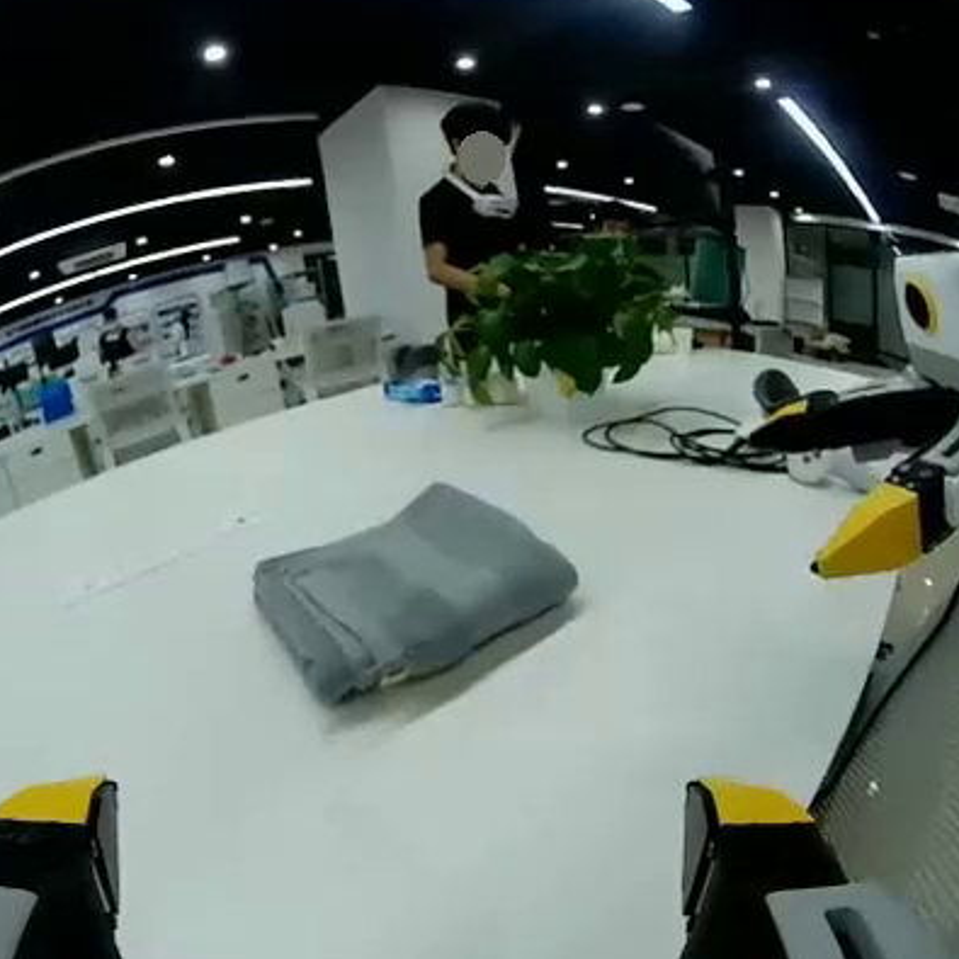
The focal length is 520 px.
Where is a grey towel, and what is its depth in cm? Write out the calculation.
Position in the image: (416, 588)
Endpoints: (283, 647), (535, 534)
Span in pixels = √((535 - 283)² + (647 - 534)²) = 276 px
Actual span ≈ 19.6 cm
Distance = focal length · actual span / span in pixels = 520 · 19.6 / 276 = 36.9 cm
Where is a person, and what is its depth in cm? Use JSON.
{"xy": [477, 207], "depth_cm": 147.4}
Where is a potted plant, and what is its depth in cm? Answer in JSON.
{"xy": [566, 309], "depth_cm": 67.4}
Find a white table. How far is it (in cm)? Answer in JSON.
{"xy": [270, 935], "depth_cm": 17.7}
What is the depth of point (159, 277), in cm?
503.9
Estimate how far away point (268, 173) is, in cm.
421.9
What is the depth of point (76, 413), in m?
2.765
